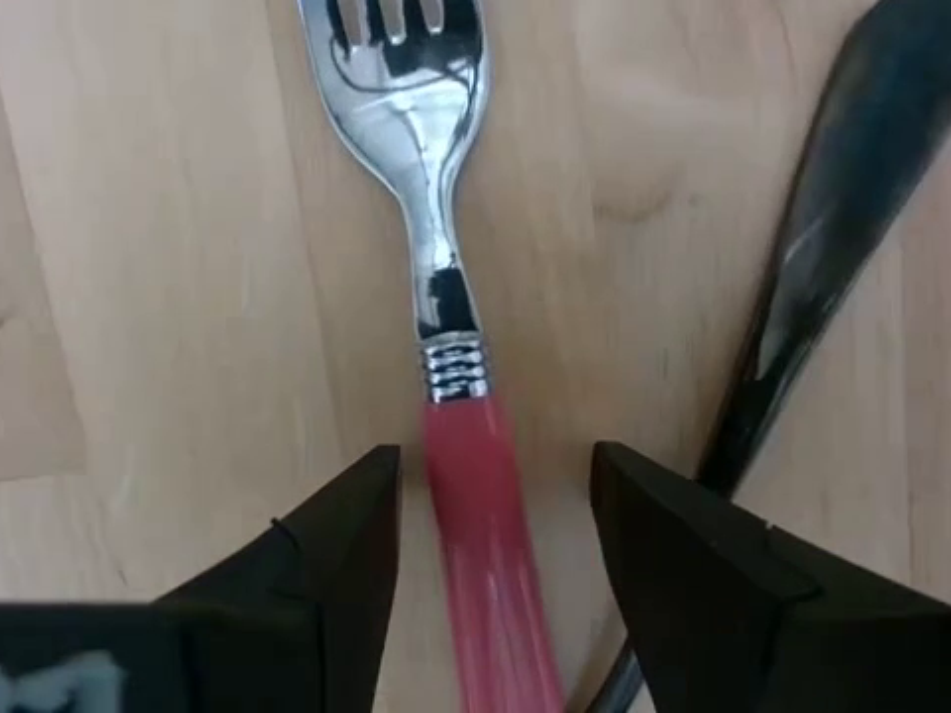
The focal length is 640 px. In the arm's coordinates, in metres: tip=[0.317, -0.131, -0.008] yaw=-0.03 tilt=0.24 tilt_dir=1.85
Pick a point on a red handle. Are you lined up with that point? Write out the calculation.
Red handle: at (480, 555)
Where the gripper would land: (497, 467)
Error right in the image: about -0.003 m
Error up in the image: about -0.013 m
Image right, in the arm's axes = (cos(yaw), sin(yaw)) = (cos(-0.03), sin(-0.03)) = (1.000, -0.030)
Image up, in the arm's axes = (-sin(yaw), cos(yaw)) = (0.030, 1.000)
Move = error right * image right + error up * image up = -0.003 * (1.000, -0.030) + (-0.013) * (0.030, 1.000) = (-0.003, -0.013) m
Target = tip + move = (0.317, -0.131) + (-0.003, -0.013) = (0.314, -0.144) m
Distance to move = sqrt((-0.003)^2 + (-0.013)^2) = 0.013 m
Lined up (within 0.02 m)? 0.013 < 0.02, so yes
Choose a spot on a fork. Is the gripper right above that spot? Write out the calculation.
Fork: at (442, 236)
Where the gripper would land: (497, 467)
Error right in the image: about -0.009 m
Error up in the image: about 0.039 m
Image right, in the arm's axes = (cos(yaw), sin(yaw)) = (cos(-0.03), sin(-0.03)) = (1.000, -0.030)
Image up, in the arm's axes = (-sin(yaw), cos(yaw)) = (0.030, 1.000)
Move = error right * image right + error up * image up = -0.009 * (1.000, -0.030) + 0.039 * (0.030, 1.000) = (-0.008, 0.039) m
Target = tip + move = (0.317, -0.131) + (-0.008, 0.039) = (0.309, -0.092) m
Distance to move = sqrt((-0.008)^2 + 0.039^2) = 0.040 m
Lined up (within 0.02 m)? 0.040 >= 0.02, so no
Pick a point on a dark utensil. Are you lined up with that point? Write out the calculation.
Dark utensil: at (846, 218)
Where the gripper would land: (497, 467)
Error right in the image: about 0.055 m
Error up in the image: about 0.042 m
Image right, in the arm's axes = (cos(yaw), sin(yaw)) = (cos(-0.03), sin(-0.03)) = (1.000, -0.030)
Image up, in the arm's axes = (-sin(yaw), cos(yaw)) = (0.030, 1.000)
Move = error right * image right + error up * image up = 0.055 * (1.000, -0.030) + 0.042 * (0.030, 1.000) = (0.056, 0.040) m
Target = tip + move = (0.317, -0.131) + (0.056, 0.040) = (0.373, -0.091) m
Distance to move = sqrt(0.056^2 + 0.040^2) = 0.069 m
Lined up (within 0.02 m)? 0.069 >= 0.02, so no
